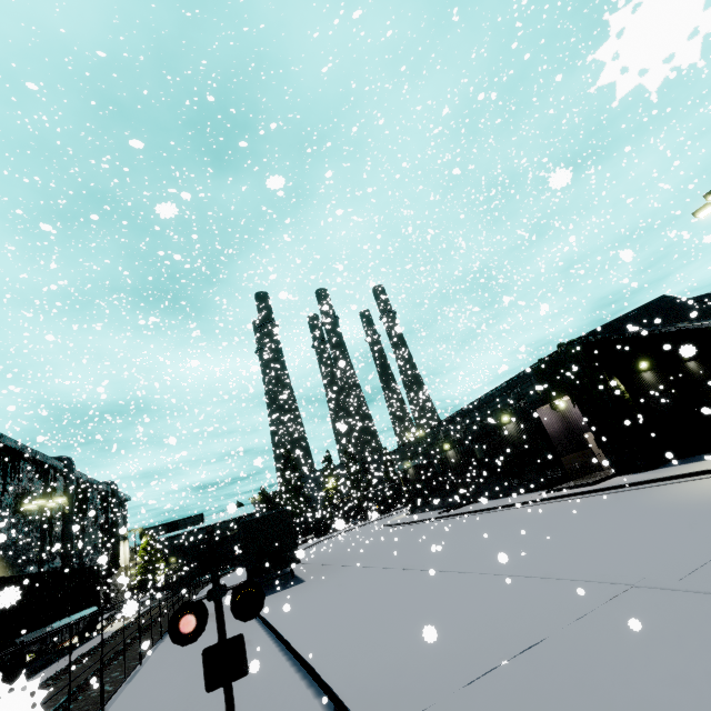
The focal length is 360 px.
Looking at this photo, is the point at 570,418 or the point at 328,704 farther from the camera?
the point at 570,418

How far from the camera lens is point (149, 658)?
12914 mm

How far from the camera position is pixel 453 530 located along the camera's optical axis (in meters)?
21.6

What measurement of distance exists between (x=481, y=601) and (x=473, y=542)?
360 inches

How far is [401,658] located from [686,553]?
21.1 feet

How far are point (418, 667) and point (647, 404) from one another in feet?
73.7

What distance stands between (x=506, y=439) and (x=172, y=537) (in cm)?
6304

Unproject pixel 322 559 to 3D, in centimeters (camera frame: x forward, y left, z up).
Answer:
(2853, 263, -1636)

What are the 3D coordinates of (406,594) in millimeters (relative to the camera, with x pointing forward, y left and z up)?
(9969, -1417, -6713)

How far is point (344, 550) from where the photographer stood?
2995 cm

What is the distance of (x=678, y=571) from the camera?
6809mm

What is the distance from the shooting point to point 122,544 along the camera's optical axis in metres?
58.2

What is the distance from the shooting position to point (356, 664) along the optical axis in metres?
6.48

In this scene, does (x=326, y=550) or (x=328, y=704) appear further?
(x=326, y=550)

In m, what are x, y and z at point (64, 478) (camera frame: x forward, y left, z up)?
(37.53, 30.67, -12.96)

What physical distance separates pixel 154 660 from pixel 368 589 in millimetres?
7839

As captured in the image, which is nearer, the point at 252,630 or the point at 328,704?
the point at 328,704

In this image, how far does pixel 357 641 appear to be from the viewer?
762 centimetres

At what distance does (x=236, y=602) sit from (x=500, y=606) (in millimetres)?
5513

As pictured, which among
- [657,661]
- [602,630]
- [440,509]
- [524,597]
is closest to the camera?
[657,661]

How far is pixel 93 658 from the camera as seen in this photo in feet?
50.4

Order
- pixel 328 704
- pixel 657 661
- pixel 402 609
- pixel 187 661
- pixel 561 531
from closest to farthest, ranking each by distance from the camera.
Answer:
1. pixel 657 661
2. pixel 328 704
3. pixel 402 609
4. pixel 187 661
5. pixel 561 531

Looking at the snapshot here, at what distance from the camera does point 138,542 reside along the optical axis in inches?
2522
